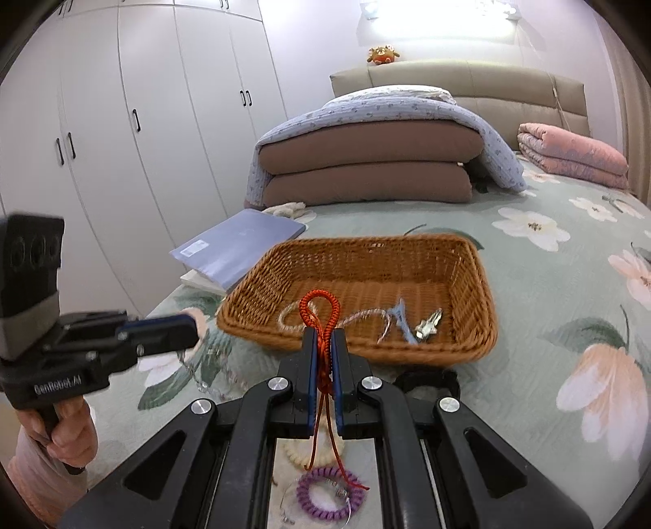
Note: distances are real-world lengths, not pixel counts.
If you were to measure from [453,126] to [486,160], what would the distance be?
13.0 cm

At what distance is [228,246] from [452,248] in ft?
1.334

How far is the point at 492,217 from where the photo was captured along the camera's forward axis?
0.457 metres

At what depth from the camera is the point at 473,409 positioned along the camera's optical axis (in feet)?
0.564

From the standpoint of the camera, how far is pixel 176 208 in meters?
1.087

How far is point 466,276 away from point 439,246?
0.063 metres

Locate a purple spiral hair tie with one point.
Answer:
(324, 499)

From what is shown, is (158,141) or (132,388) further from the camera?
(158,141)

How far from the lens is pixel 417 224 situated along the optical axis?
491mm

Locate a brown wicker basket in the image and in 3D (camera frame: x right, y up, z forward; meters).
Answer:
(366,261), at (0.059, 0.014, 0.344)

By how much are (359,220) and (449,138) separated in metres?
0.318

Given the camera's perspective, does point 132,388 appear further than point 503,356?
Yes

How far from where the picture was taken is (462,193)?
53.5 centimetres

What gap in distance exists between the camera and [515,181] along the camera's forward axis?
19.83 inches

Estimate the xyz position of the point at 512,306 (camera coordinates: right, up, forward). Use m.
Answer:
(0.241, -0.045, 0.252)

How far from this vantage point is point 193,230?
1200 mm

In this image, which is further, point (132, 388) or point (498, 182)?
point (498, 182)

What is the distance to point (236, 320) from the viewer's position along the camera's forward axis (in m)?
0.280

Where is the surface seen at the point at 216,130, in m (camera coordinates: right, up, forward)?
(-0.647, 0.846, 1.230)

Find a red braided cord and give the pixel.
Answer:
(320, 315)
